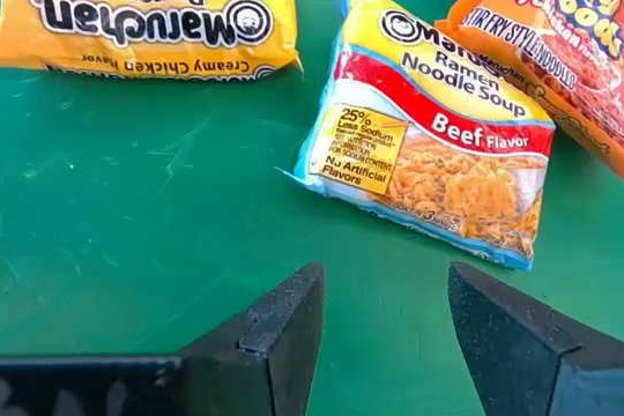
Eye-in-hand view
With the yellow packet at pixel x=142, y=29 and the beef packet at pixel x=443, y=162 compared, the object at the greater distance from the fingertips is the yellow packet.
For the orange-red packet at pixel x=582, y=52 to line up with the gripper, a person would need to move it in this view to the left.
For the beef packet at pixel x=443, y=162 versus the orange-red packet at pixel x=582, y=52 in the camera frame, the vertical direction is down.
